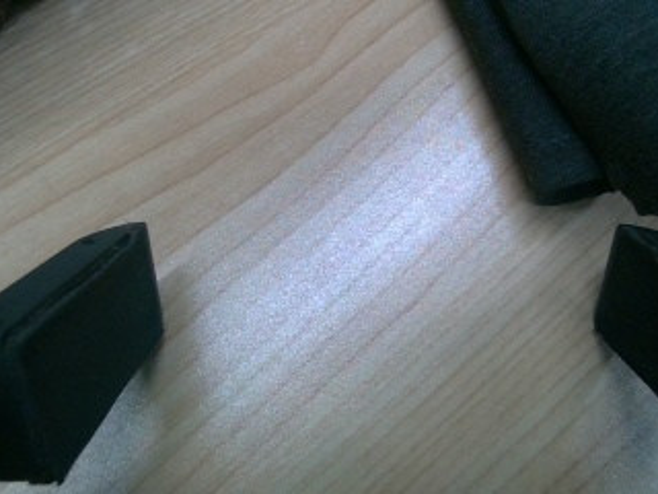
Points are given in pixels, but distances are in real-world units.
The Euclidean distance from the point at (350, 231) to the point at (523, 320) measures 4.3 centimetres.
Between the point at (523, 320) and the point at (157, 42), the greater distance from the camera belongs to the point at (157, 42).
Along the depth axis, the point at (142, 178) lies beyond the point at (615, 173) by 2.0 centimetres.
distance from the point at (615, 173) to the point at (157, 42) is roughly 12.3 centimetres
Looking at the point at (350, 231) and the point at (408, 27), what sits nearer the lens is the point at (350, 231).
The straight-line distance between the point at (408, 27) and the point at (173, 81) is 6.8 centimetres.
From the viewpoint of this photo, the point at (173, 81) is 12.3 centimetres away.
